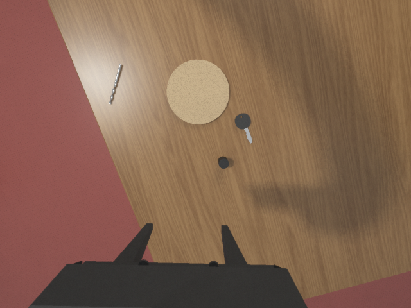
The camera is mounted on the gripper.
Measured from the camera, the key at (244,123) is 34.1 centimetres away.
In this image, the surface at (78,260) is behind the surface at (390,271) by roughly 92.0 centimetres.
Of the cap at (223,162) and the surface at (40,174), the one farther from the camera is the surface at (40,174).
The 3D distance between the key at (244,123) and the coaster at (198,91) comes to 8.6 centimetres.
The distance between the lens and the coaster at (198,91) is 32.9 centimetres.
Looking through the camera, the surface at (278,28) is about 31.7 centimetres away.
